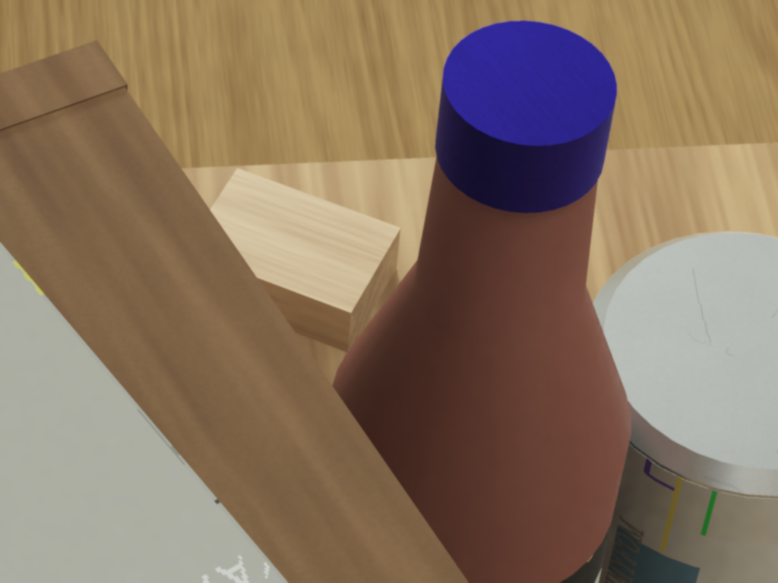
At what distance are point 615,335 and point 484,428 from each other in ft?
0.296

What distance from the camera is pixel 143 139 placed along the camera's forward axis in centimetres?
44.6

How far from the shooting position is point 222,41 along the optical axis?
1695 millimetres

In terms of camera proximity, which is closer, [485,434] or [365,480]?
[365,480]

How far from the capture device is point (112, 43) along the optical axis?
168.7 cm

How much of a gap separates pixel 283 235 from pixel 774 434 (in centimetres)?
19.2

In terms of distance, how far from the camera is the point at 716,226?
2.448 ft

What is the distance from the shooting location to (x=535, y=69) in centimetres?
45.5

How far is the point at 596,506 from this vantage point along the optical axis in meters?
0.514

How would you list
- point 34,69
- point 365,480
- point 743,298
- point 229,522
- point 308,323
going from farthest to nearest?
point 308,323
point 743,298
point 34,69
point 365,480
point 229,522

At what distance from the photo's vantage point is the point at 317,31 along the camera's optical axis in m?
1.706

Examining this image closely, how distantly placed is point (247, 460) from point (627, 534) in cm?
19.5

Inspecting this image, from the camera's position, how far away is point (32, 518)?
361mm

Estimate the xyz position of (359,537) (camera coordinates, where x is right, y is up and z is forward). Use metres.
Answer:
(-0.004, -0.037, 0.397)

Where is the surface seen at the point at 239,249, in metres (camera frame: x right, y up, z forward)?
(-0.040, 0.011, 0.707)

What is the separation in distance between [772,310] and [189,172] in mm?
219

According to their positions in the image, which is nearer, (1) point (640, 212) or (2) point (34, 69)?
(2) point (34, 69)

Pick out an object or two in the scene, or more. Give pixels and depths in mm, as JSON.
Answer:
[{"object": "block", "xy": [310, 255], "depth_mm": 707}]
